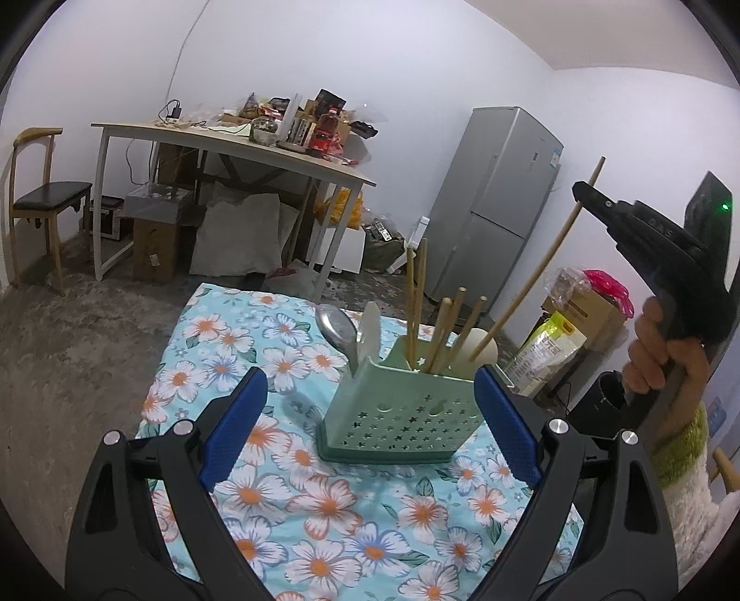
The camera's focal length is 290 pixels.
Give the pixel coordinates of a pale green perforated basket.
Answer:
(407, 415)
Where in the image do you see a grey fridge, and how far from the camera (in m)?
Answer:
(500, 204), 1.848 m
